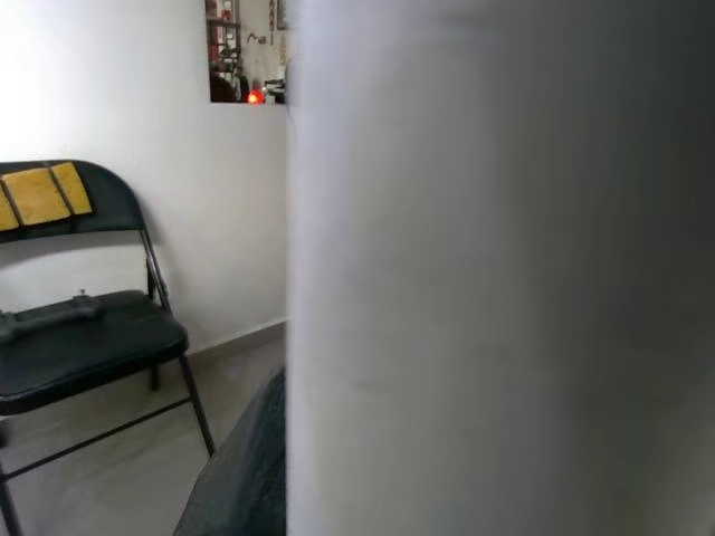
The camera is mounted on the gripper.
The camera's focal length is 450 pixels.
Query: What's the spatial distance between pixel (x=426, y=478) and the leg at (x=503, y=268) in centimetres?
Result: 2.4 cm
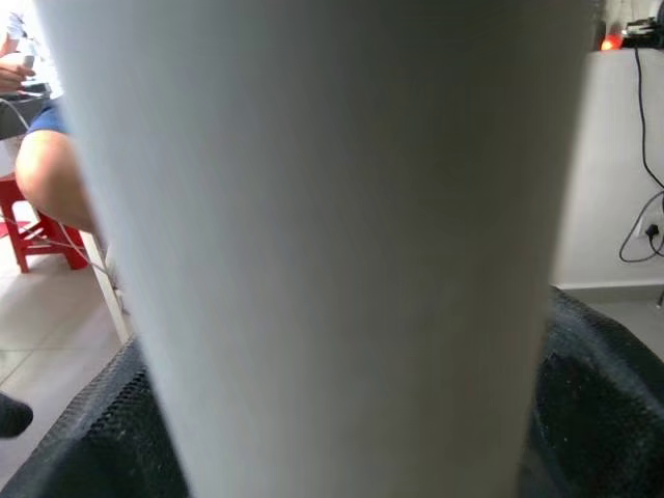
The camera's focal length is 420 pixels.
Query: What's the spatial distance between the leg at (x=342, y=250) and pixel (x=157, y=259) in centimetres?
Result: 2.5 cm
